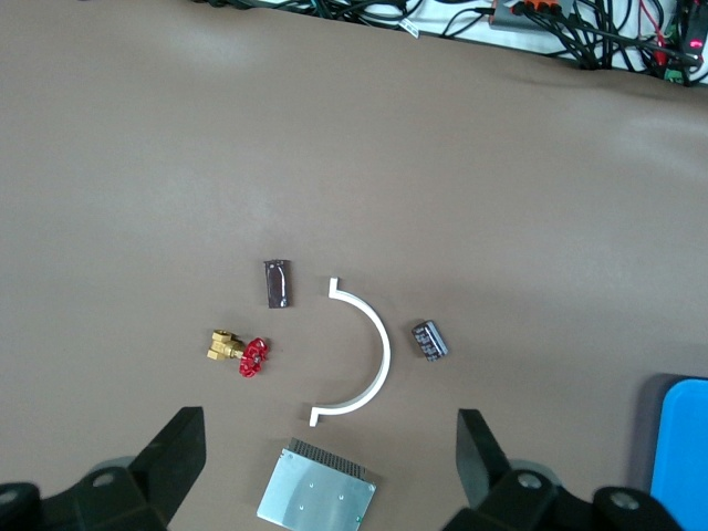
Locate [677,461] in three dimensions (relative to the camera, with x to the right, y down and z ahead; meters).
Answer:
(0.440, 0.263, 0.584)

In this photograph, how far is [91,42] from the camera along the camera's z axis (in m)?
0.560

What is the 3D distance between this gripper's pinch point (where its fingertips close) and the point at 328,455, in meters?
0.459

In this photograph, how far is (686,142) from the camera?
56.9cm

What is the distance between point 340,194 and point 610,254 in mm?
373

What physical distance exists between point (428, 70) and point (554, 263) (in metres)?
0.308

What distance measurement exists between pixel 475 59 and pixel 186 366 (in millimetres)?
565

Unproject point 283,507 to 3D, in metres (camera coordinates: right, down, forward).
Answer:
(-0.095, 0.307, 0.551)

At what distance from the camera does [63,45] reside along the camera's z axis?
0.560 metres

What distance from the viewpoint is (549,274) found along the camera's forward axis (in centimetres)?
57.6

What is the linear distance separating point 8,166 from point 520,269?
69.9cm

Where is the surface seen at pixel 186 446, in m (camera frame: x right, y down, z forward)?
(-0.054, 0.056, 0.135)

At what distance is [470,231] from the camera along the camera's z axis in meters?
0.573

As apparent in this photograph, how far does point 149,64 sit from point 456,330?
21.25 inches

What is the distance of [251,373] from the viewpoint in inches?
21.70

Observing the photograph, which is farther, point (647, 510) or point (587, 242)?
point (587, 242)

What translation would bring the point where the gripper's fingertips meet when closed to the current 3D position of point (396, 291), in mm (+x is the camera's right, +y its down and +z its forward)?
(63, -34, 412)

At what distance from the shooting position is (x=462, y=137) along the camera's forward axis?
1.864 ft

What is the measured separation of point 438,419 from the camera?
23.00 inches

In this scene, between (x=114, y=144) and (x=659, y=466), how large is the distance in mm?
831

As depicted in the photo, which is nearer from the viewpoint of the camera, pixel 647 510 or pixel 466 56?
pixel 647 510

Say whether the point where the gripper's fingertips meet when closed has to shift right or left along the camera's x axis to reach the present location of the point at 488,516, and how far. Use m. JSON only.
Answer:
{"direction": "right", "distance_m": 0.037}

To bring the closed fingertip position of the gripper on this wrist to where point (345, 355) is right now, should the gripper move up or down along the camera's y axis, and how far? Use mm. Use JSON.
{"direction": "down", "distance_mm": 53}

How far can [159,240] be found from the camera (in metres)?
0.572
